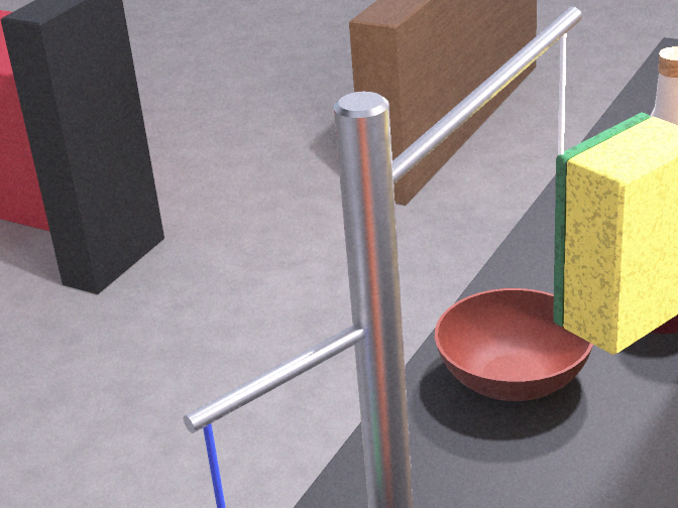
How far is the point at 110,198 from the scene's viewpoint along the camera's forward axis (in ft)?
8.89

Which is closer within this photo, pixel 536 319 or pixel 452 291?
pixel 536 319

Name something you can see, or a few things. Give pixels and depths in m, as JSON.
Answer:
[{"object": "bowl", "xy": [510, 345], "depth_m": 1.151}, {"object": "sponge", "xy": [628, 230], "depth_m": 0.578}]

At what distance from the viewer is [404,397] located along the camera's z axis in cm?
56.2

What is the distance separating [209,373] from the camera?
2472 millimetres

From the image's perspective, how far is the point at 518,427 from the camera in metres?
1.06

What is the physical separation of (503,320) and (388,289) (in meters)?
0.65

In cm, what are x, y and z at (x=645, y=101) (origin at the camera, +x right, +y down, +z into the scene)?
(38.4, -19.2, 156.9)

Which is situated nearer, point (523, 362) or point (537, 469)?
point (537, 469)

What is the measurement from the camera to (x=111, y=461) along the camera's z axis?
89.42 inches

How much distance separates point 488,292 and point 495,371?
75 mm

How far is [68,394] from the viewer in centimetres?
244.9

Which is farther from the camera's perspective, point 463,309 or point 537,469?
point 463,309

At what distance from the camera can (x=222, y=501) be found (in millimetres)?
520

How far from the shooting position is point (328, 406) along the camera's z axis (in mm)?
2356

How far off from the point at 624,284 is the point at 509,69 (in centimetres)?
12.5

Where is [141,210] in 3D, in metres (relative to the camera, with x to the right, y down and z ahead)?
(-0.446, -0.099, 2.819)

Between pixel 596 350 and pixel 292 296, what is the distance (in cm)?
157.1
